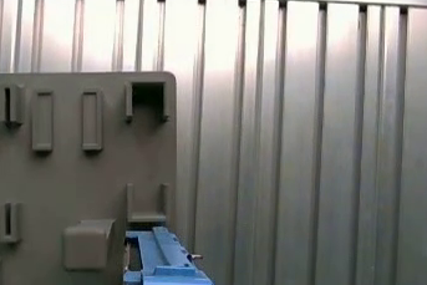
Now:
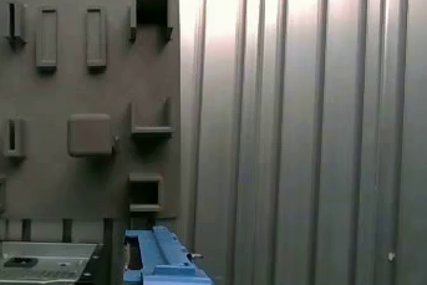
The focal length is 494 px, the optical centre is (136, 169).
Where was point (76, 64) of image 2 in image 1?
[72, 146]
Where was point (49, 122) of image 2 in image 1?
[45, 204]
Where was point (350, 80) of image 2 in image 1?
[347, 159]
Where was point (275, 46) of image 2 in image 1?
[272, 125]
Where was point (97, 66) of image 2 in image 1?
[93, 149]
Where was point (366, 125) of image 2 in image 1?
[363, 204]
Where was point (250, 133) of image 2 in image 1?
[247, 213]
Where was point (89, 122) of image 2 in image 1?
[83, 237]
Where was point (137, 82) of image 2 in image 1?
[133, 164]
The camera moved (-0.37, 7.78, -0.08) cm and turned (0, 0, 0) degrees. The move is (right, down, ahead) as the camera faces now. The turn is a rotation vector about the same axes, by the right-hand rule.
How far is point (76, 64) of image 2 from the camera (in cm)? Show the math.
Same point in image 1: (72, 146)
Lens distortion: small
Corrected for the turn = (72, 146) rotated by (0, 0, 0) degrees = (72, 146)
Parallax in y = 146 - 64 = 82 px
Pixels from centre = 146 - 169 = -23 px
Depth = (focal length * move down - pixels from centre * move ahead) / parallax = (494 * 7.78 - (-23) * (-0.08)) / 82 = (3843.32 - 1.84) / 82 = 3841.48 / 82 = 46.8 cm
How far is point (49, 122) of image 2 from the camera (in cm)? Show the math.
Same point in image 1: (45, 204)
Lens distortion: small
Corrected for the turn = (45, 204) rotated by (0, 0, 0) degrees = (45, 204)
Parallax in y = 204 - 122 = 82 px
Pixels from centre = 204 - 169 = 35 px
Depth = (focal length * move down - pixels from centre * move ahead) / parallax = (494 * 7.78 - 35 * (-0.08)) / 82 = (3843.32 - (-2.8)) / 82 = 3846.12 / 82 = 46.9 cm
